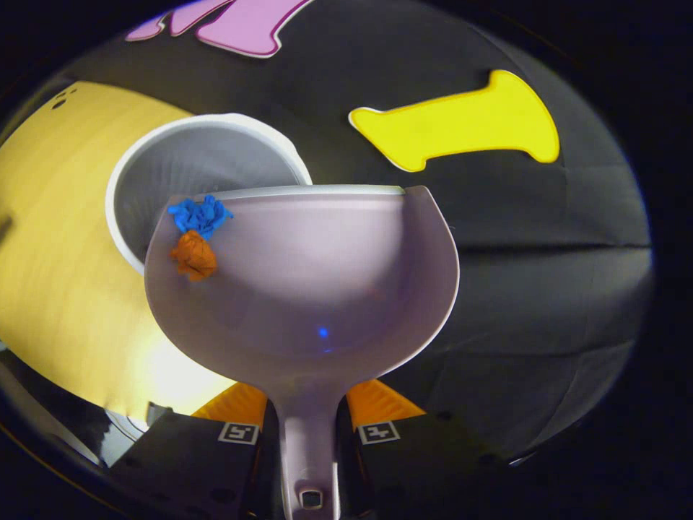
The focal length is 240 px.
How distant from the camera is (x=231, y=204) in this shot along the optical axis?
0.168 m

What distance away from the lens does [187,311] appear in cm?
12.9

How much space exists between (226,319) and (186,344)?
4.8 centimetres

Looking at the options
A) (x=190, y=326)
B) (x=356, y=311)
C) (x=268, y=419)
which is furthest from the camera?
(x=356, y=311)

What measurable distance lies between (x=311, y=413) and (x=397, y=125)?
1.136ft

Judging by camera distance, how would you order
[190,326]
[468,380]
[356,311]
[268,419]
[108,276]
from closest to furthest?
[268,419], [190,326], [356,311], [108,276], [468,380]

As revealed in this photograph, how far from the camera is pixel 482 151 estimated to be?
0.238 m

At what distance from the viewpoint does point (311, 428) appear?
0.076 metres

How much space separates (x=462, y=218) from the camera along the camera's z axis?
1.358ft

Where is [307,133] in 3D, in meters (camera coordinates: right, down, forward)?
(-0.055, -0.243, 0.334)

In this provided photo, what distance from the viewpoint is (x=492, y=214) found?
36.1 centimetres

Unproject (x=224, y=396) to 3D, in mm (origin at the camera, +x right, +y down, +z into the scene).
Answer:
(-56, 77, 83)

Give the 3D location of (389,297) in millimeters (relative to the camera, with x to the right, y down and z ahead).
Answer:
(34, 33, 178)

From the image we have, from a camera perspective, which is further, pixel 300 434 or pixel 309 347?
pixel 309 347

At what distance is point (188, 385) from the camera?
327 mm

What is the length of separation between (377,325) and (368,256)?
6.2cm

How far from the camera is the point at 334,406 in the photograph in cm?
8.9

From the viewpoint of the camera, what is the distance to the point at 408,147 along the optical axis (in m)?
0.295

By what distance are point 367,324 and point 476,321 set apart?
0.550m

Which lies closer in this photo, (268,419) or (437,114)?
(268,419)

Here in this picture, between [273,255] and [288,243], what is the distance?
16 millimetres

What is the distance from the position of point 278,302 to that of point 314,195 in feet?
0.326

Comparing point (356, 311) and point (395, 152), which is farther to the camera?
point (395, 152)
